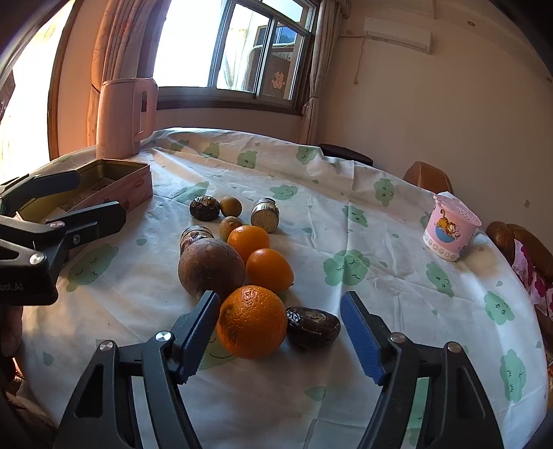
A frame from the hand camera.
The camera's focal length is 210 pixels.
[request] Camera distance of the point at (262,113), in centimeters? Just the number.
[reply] 167
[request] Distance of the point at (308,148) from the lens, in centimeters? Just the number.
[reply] 42
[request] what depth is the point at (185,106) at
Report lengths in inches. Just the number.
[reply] 43
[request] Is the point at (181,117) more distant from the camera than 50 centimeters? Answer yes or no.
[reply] Yes.
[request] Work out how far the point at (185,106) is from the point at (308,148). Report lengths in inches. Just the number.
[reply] 45
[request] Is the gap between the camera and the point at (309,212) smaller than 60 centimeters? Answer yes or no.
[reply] Yes.
